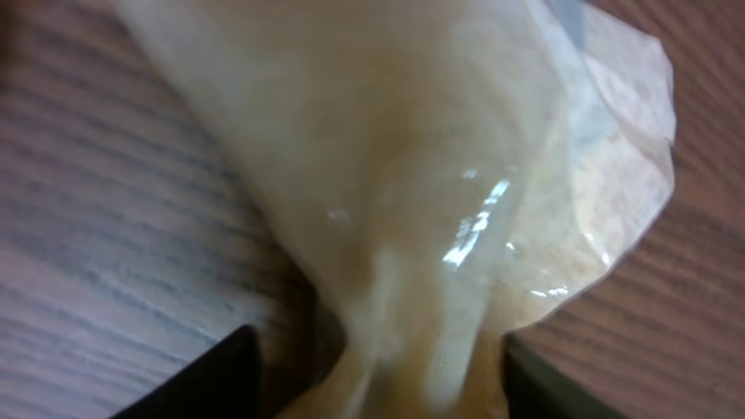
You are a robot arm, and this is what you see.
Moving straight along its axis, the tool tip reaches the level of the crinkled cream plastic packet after 3.3cm.
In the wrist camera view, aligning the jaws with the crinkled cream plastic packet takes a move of 2.2cm right and 4.4cm up.
